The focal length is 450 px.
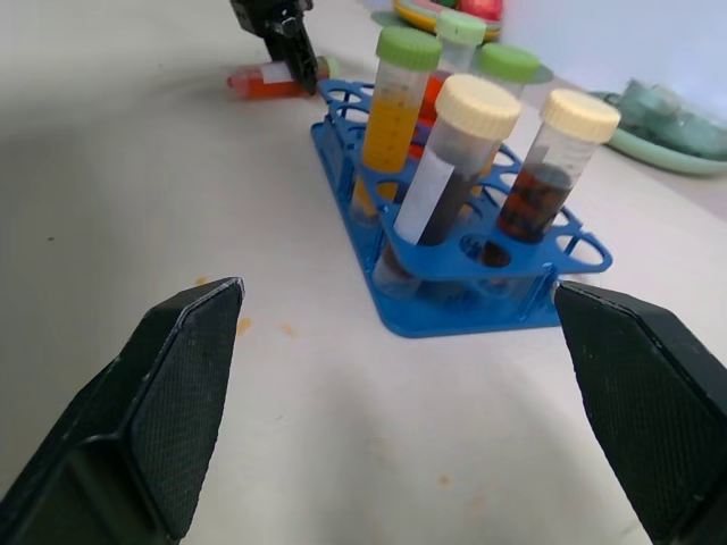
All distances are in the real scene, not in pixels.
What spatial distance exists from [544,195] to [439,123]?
7.8 cm

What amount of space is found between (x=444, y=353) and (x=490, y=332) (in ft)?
0.12

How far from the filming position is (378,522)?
0.16 meters

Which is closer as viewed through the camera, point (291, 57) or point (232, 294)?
point (232, 294)

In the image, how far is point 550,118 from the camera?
0.21 m

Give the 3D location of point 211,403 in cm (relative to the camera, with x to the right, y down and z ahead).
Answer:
(-2.6, 2.4, 8.1)

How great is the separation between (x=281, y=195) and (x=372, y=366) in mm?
148

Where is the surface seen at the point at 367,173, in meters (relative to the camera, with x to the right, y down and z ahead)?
(0.006, -0.059, 0.271)

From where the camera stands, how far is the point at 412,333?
0.23m

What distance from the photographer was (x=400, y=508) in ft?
0.55

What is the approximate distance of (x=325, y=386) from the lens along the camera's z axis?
0.20m

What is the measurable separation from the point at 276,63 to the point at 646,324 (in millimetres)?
426

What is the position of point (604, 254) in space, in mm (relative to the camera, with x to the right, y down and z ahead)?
(145, -9, 260)

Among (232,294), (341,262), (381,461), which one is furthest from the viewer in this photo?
(341,262)

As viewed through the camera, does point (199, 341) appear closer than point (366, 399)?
Yes

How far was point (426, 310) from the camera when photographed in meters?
0.25

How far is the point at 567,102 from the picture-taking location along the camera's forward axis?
0.21 metres

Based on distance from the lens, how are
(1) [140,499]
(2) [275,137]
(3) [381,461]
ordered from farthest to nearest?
(2) [275,137]
(3) [381,461]
(1) [140,499]

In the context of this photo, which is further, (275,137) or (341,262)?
(275,137)

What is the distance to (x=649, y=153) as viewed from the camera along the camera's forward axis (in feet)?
1.65

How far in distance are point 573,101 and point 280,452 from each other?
0.669ft

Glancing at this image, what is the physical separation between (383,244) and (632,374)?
18.6 cm

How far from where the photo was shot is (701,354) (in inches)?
2.62
